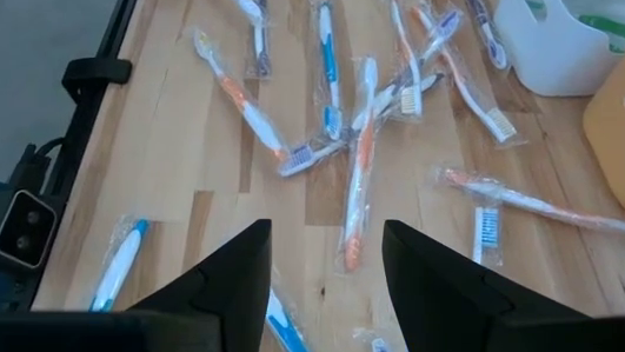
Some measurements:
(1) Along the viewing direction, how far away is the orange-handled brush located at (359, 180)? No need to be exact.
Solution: 30cm
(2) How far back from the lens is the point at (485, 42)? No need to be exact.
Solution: 39cm
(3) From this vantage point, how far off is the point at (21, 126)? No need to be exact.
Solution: 130cm
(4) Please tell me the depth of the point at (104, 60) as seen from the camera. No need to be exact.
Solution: 35cm
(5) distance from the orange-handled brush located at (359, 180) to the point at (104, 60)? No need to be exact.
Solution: 26cm
